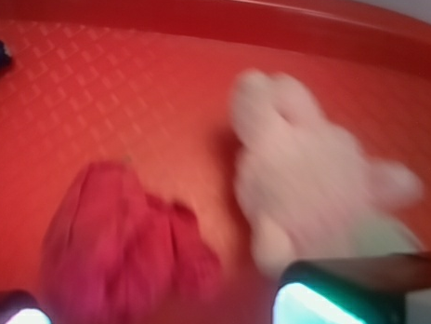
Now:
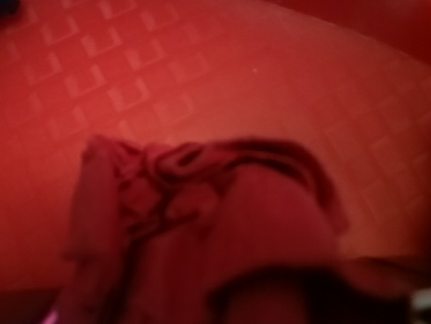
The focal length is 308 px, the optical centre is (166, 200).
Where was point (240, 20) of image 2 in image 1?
[140, 47]
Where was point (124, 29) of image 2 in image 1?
[73, 64]
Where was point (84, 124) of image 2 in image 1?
[58, 121]
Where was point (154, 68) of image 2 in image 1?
[94, 83]
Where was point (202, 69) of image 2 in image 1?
[121, 79]
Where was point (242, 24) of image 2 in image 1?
[142, 49]
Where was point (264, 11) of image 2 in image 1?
[154, 39]
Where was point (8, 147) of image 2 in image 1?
[18, 140]
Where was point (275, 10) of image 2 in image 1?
[161, 37]
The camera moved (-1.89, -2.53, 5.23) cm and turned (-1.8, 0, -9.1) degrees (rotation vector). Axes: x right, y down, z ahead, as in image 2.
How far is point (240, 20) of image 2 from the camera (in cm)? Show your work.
Match in image 1: (140, 47)
Lens distortion: too large to triangulate
Estimated depth ≈ 7.6 cm
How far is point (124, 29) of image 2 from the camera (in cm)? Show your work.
Match in image 1: (73, 64)
Lens distortion: too large to triangulate
Estimated depth ≈ 7.5 cm
